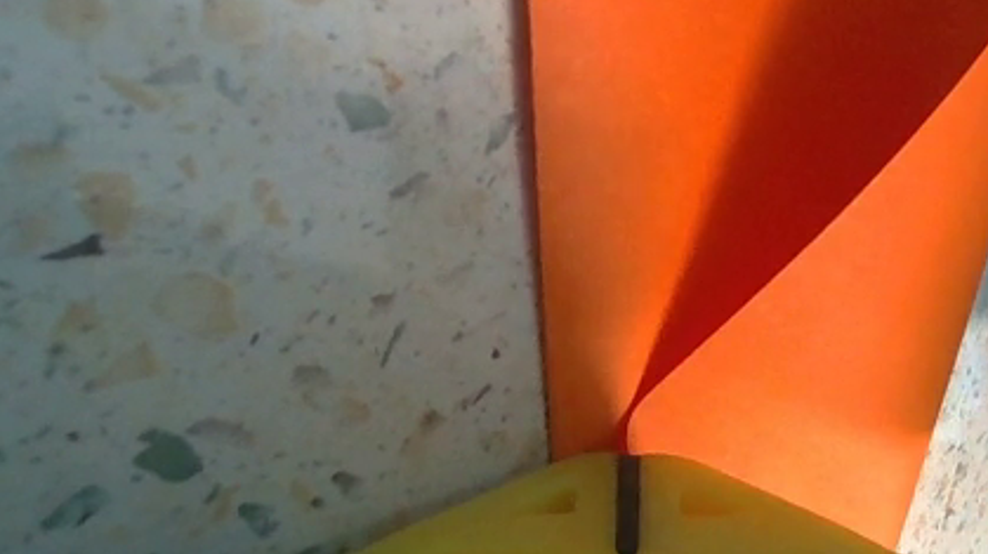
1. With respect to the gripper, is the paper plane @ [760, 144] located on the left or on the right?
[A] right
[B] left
A
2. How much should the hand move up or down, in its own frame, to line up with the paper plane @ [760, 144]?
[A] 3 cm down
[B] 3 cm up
B
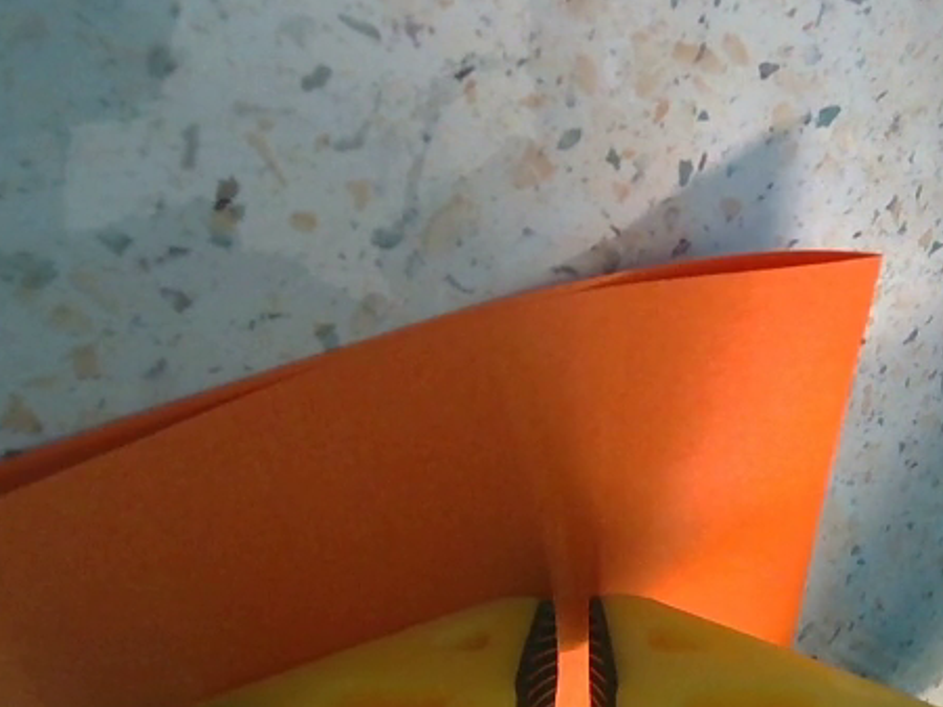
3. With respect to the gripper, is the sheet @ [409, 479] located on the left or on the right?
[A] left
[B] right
A
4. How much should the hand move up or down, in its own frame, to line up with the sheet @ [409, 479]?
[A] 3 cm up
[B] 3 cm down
A
